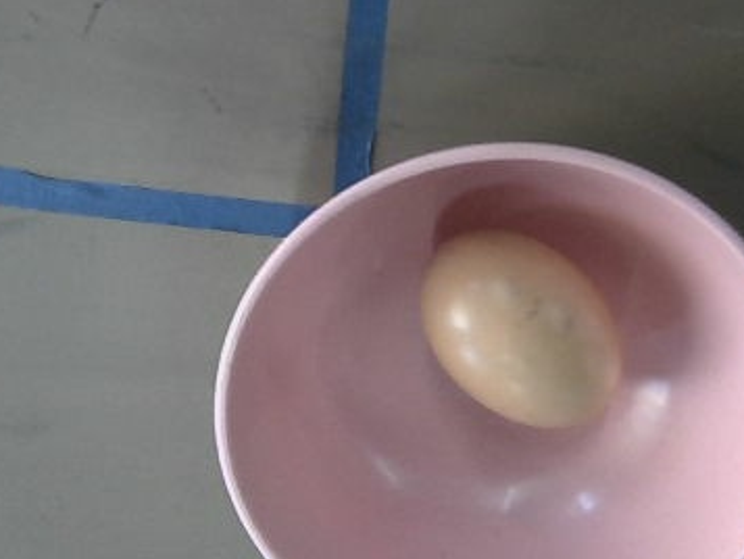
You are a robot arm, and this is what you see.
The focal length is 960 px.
With col = 1 - int(2 * x / width), which index would the egg seen at <522, 326> get, column 0 or column 1?

column 0

If one arm comes in from the left edge of the photo and another from the right, which arm is nearer to the egg seen at <522, 326>, left or right?

right

